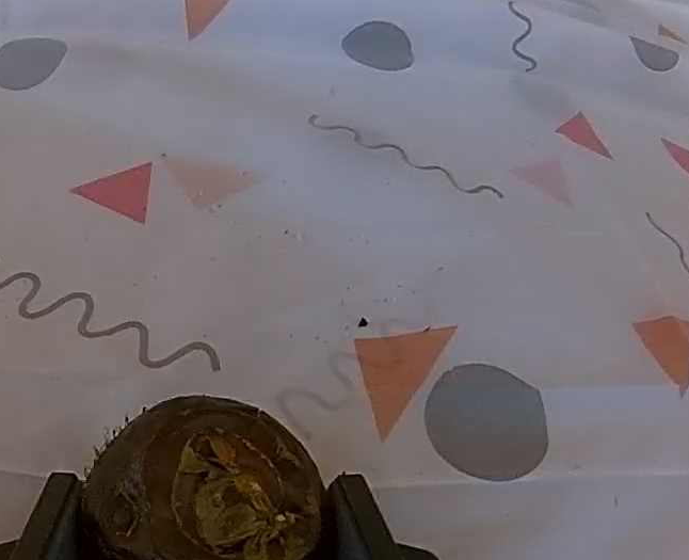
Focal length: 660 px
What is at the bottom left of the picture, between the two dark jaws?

It is a round, brown root vegetable with a dried, leafy top.

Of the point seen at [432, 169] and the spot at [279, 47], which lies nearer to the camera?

the point seen at [432, 169]

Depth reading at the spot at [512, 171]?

roughly 22.4cm

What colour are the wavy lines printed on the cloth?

The wavy lines are grey.

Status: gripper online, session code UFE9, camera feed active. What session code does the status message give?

The session code is UFE9.

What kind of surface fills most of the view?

A pale sheet with printed shapes

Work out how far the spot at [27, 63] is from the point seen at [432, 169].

roughly 15.4cm

